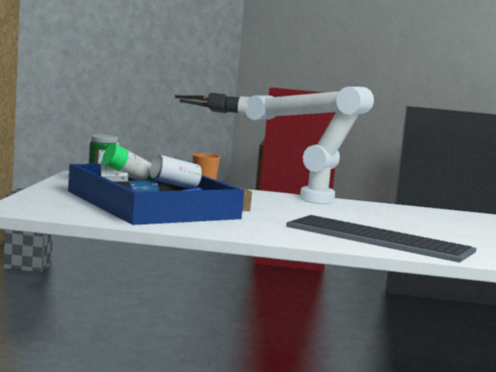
depth of the keyboard at (384, 238)
Measure in metres. Roughly is fine.
1.9 m
how much farther is the surface at (87, 60) compared to the surface at (221, 200)
Measure in metres. Roughly is fine.
3.1 m
If I'm looking through this camera, how far away is the surface at (54, 153)? Measure in metres. Roughly is fine.
5.2 m
Which is nearer in depth, the can at (176, 172) or the surface at (296, 294)?
the can at (176, 172)
Find the depth of the bottle at (126, 163). Measure in metres. Roughly is fine.
2.1 m
what depth is the surface at (135, 172) at
Measure in metres. Roughly is fine.
2.2 m
